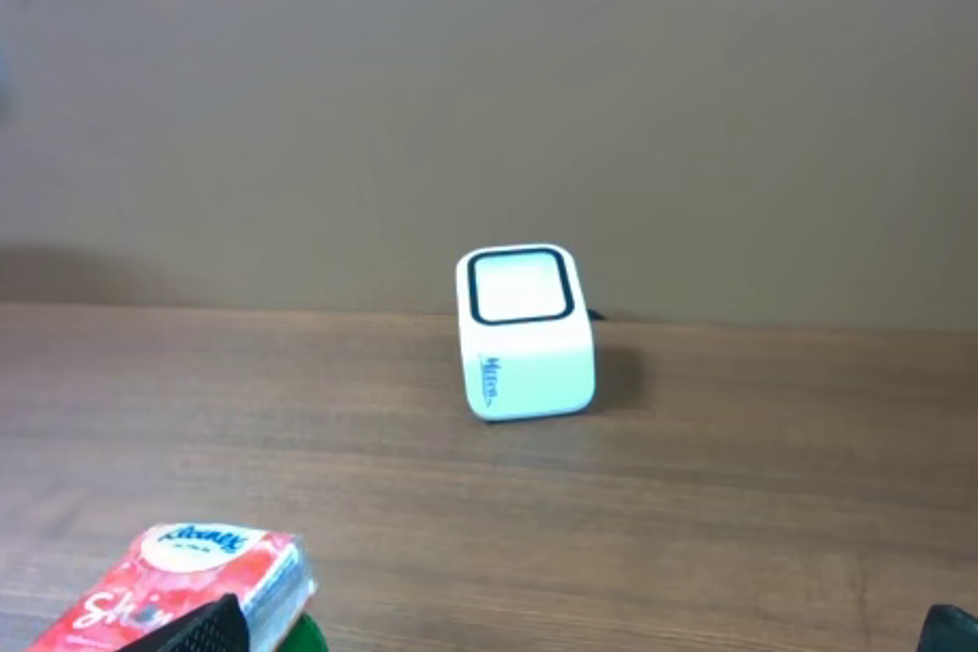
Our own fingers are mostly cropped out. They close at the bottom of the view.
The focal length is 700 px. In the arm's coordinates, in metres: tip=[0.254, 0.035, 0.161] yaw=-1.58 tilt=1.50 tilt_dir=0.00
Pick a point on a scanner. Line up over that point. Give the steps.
Scanner: pixel (526, 329)
Spot straight below the gripper: below the image
Error right in the image ≈ -0.044 m
Error up in the image ≈ 0.367 m
Image right, in the arm's axes = (cos(yaw), sin(yaw)) = (cos(-1.58), sin(-1.58)) = (-0.009, -1.000)
Image up, in the arm's axes = (-sin(yaw), cos(yaw)) = (1.000, -0.009)
Move = error right × image right + error up × image up = -0.044 × (-0.009, -1.000) + 0.367 × (1.000, -0.009) = (0.367, 0.041) m
Target = tip + move = (0.254, 0.035) + (0.367, 0.041) = (0.621, 0.076) m
Length of the move = √(0.367² + 0.041²) = 0.369 m
Lined up to begin with (within 0.02 m)? 0.369 ≥ 0.02, so no
